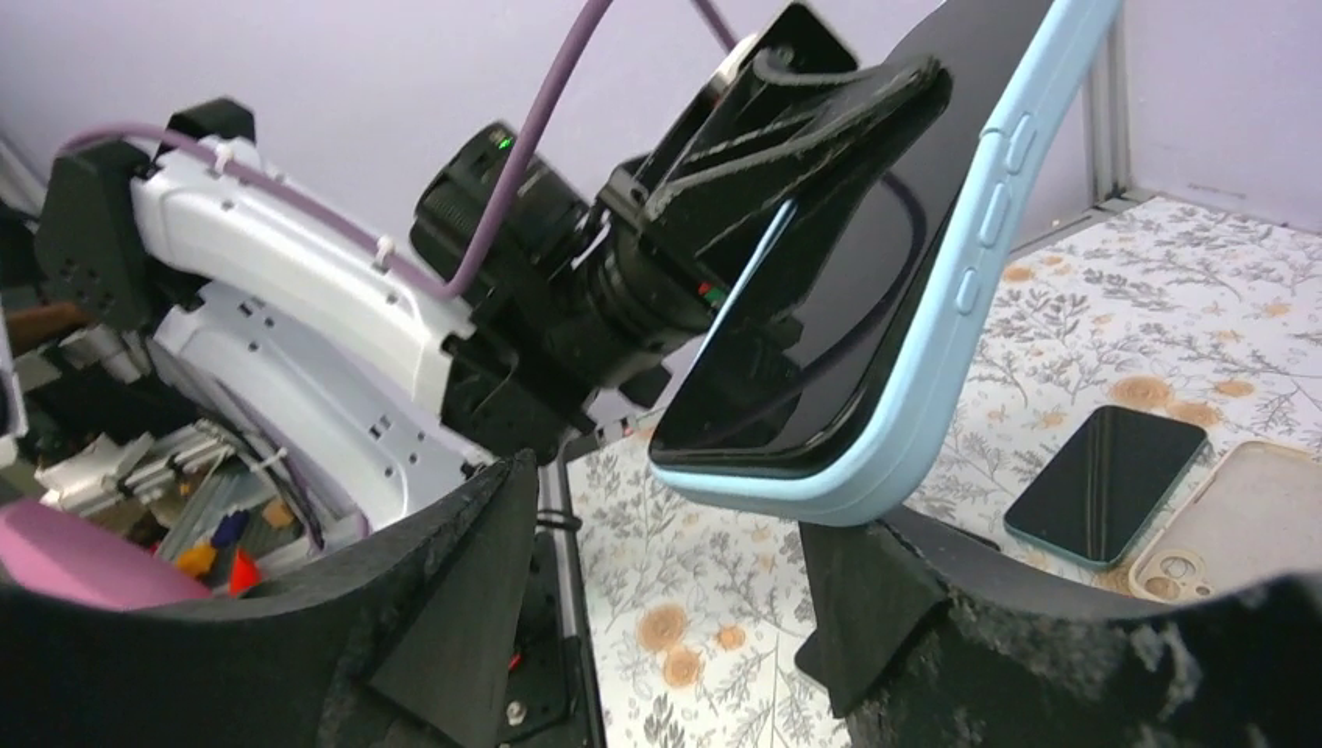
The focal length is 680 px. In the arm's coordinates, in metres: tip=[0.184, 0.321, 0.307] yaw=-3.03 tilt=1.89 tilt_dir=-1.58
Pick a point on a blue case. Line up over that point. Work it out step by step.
Blue case: at (842, 497)
Spot straight below the gripper: below the image
Offset right in the image ≈ 0.035 m
Offset up in the image ≈ -0.046 m (measured parallel to the ground, though from here the point appears above the landing spot)
Image right, in the arm's axes = (cos(yaw), sin(yaw)) = (cos(-3.03), sin(-3.03)) = (-0.994, -0.111)
Image up, in the arm's axes = (-sin(yaw), cos(yaw)) = (0.111, -0.994)
Move = offset right * image right + offset up * image up = 0.035 * (-0.994, -0.111) + (-0.046) * (0.111, -0.994) = (-0.040, 0.042) m
Goal = tip + move = (0.184, 0.321) + (-0.040, 0.042) = (0.144, 0.363) m
Length of the move = sqrt((-0.040)^2 + 0.042^2) = 0.058 m
Lined up before the move (within 0.02 m)? 0.058 >= 0.02, so no
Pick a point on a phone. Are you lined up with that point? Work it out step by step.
Phone: at (1081, 513)
Spot straight below the gripper: below the image
Offset right in the image ≈ 0.176 m
Offset up in the image ≈ 0.214 m
Image right, in the arm's axes = (cos(yaw), sin(yaw)) = (cos(-3.03), sin(-3.03)) = (-0.994, -0.111)
Image up, in the arm's axes = (-sin(yaw), cos(yaw)) = (0.111, -0.994)
Move = offset right * image right + offset up * image up = 0.176 * (-0.994, -0.111) + 0.214 * (0.111, -0.994) = (-0.151, -0.232) m
Goal = tip + move = (0.184, 0.321) + (-0.151, -0.232) = (0.033, 0.089) m
Length of the move = sqrt((-0.151)^2 + (-0.232)^2) = 0.277 m
Lined up (within 0.02 m)? 0.277 >= 0.02, so no
